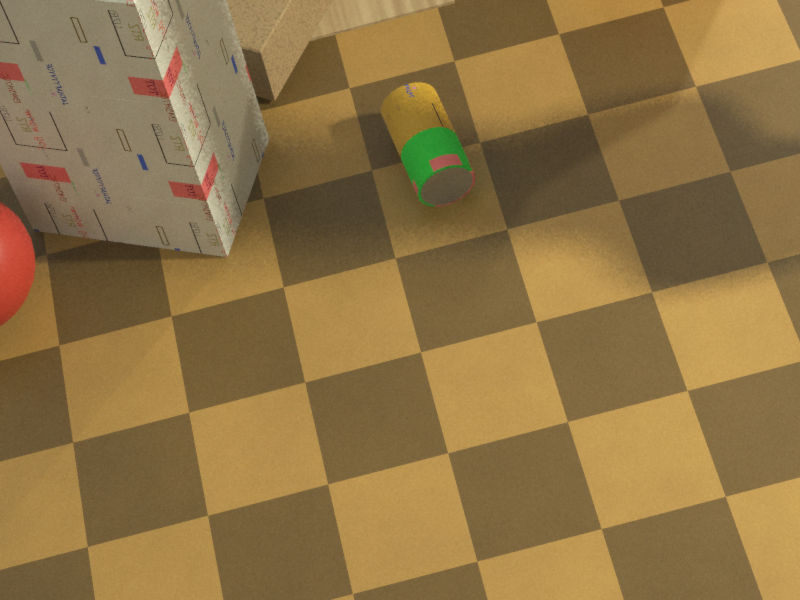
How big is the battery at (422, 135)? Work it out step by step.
True size ≈ 5.5 cm
Edges: (401, 87), (453, 202)
Size in the image = √((453 − 401)² + (202 − 87)²) = 126 px
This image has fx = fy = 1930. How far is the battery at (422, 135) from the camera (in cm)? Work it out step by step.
Depth = focal length × true size / size in the image = 1930 × 5.5 / 126 = 84.2 cm
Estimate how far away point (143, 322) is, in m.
0.817
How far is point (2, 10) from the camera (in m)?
0.719
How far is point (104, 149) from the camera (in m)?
0.782
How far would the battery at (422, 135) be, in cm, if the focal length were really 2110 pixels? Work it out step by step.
Depth = focal length × true size / size in the image = 2110 × 5.5 / 126 = 92.1 cm
